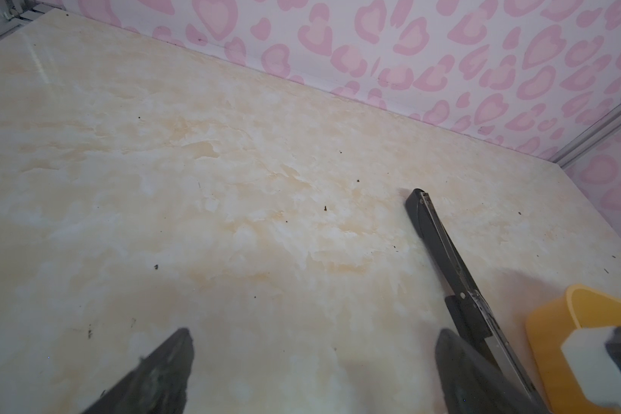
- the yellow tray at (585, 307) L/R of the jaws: Right.
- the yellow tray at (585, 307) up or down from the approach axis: Down.
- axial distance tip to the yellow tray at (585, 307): 6 in.
